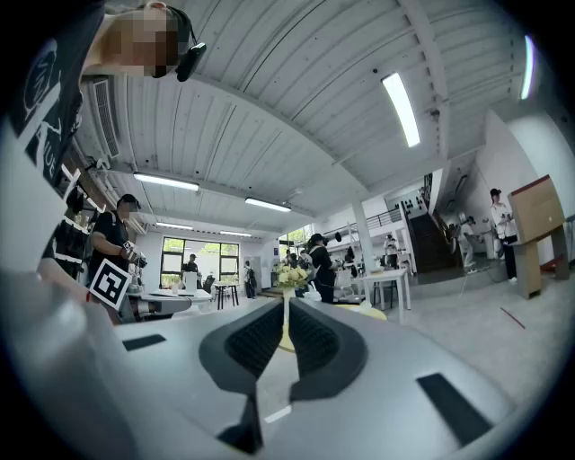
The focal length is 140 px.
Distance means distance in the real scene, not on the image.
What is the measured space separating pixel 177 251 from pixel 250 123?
17.462 feet

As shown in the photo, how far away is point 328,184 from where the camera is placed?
3124 mm

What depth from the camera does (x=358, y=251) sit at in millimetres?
3257

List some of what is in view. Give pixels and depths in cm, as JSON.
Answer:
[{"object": "flowers", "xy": [290, 277], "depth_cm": 68.9}]

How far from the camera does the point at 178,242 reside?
4.47m

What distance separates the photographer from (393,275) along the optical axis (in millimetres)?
1578

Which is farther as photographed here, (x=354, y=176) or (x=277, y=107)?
(x=354, y=176)

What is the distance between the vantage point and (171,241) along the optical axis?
433.3 centimetres

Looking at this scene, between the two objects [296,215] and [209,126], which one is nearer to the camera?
[209,126]

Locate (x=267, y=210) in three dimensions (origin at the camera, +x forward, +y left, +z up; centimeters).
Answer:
(411.5, 70.3, 64.0)

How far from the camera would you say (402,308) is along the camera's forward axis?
4.483 ft

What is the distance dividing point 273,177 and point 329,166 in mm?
1169

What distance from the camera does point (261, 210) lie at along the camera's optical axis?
13.404ft

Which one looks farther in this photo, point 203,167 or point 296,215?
point 296,215

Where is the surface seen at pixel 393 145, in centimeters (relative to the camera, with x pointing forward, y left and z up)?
(191.2, -195.8, 162.7)

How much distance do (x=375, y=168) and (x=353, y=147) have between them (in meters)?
0.94

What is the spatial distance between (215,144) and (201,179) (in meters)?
0.99

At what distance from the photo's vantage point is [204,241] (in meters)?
4.76
